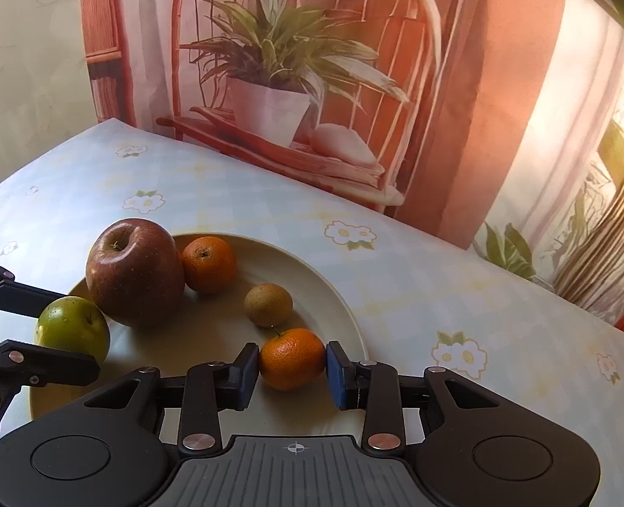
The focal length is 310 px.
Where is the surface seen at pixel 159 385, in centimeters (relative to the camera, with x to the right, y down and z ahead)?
(-4.5, 3.9, 7.9)

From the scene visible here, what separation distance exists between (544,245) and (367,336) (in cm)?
31.0

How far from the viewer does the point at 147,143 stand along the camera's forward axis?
375 millimetres

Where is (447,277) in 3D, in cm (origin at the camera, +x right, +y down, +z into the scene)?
(11.6, 1.9, 25.2)

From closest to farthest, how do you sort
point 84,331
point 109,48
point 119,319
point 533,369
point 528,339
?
point 84,331 → point 119,319 → point 533,369 → point 528,339 → point 109,48

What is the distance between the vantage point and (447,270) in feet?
0.84

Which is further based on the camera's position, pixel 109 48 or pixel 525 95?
pixel 109 48

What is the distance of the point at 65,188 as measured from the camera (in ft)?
0.95

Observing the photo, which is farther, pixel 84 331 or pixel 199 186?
pixel 199 186

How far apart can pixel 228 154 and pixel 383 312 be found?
1.282 feet

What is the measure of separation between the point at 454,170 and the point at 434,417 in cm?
34.4

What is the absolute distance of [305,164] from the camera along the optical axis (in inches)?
16.71

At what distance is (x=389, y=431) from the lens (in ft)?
0.19

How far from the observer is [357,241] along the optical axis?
0.881 ft

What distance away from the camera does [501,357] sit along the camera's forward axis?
0.647 ft

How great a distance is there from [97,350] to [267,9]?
403 mm

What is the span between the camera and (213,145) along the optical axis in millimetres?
497

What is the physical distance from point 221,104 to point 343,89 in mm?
207

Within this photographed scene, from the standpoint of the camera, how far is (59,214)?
0.836 feet

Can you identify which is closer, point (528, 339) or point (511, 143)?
point (528, 339)

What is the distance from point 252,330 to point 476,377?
15.6cm

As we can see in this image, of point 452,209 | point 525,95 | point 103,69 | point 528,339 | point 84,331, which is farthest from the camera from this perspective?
point 103,69

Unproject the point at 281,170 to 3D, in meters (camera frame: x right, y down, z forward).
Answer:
(-0.044, -0.122, 0.448)
